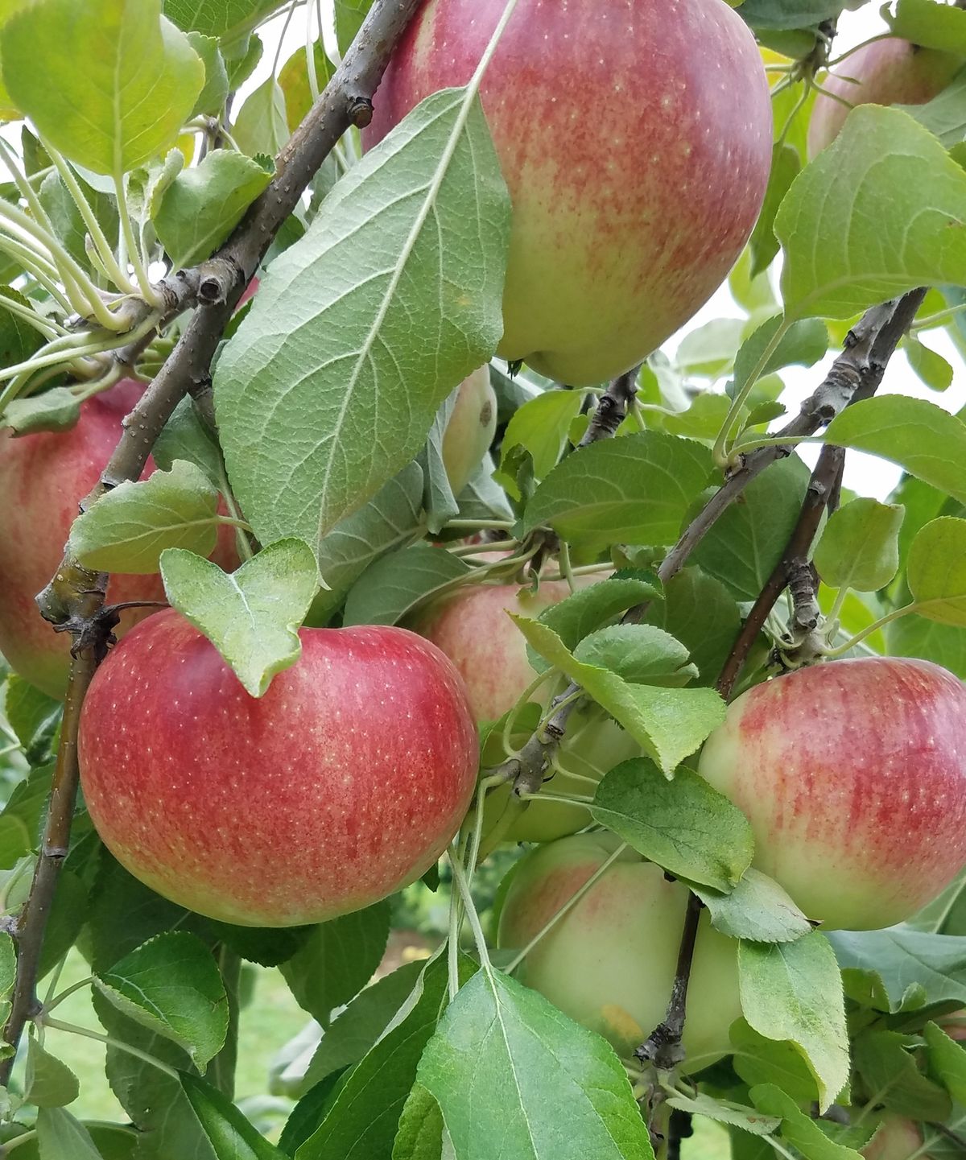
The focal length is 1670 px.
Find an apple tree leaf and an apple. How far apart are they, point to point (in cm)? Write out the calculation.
Apple tree leaf: pixel (368, 326), depth ≈ 30.9 cm
Apple: pixel (278, 769), depth ≈ 30.7 cm
Offset across the image ≈ 8.3 cm
Depth offset = 30.9 - 30.7 = 0.2 cm
Total distance = √(offset across the image² + depth offset²) = √(8.3² + 0.2²) = 8.3 cm
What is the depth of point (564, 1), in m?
0.313
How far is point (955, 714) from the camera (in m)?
0.347
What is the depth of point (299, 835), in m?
0.309
